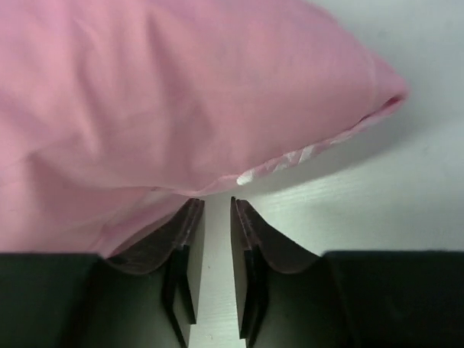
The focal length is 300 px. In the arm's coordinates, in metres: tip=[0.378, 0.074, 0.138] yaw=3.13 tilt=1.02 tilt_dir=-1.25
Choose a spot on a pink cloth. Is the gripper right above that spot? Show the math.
Pink cloth: pixel (131, 97)
Where the gripper would land: (284, 194)
Error right in the picture ≈ -0.092 m
Error up in the picture ≈ 0.075 m
Picture right, in the arm's axes = (cos(yaw), sin(yaw)) = (cos(3.13), sin(3.13)) = (-1.000, 0.012)
Picture up, in the arm's axes = (-sin(yaw), cos(yaw)) = (-0.012, -1.000)
Move = error right * picture right + error up * picture up = -0.092 * (-1.000, 0.012) + 0.075 * (-0.012, -1.000) = (0.091, -0.076) m
Goal = tip + move = (0.378, 0.074) + (0.091, -0.076) = (0.469, -0.002) m
Length of the move = sqrt(0.091^2 + (-0.076)^2) = 0.119 m
Lined up (within 0.02 m)? 0.119 >= 0.02, so no
